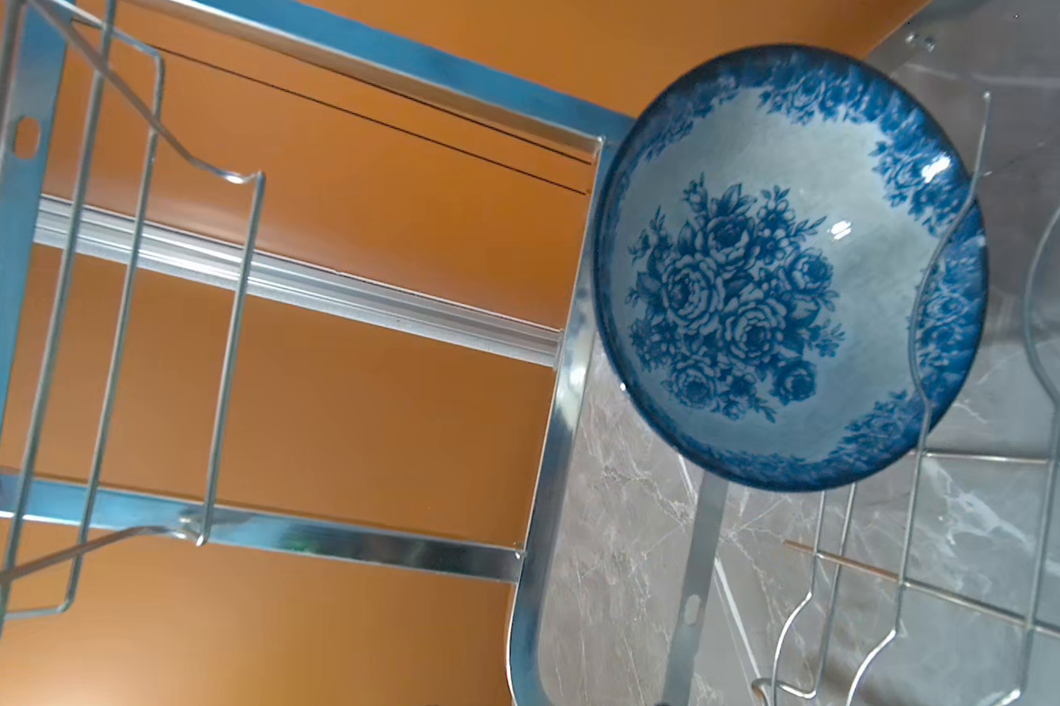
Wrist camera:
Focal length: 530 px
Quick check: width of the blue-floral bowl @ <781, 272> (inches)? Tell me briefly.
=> roughly 4.7 in
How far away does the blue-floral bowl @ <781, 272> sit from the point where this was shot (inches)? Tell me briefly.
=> That's 7.5 in.
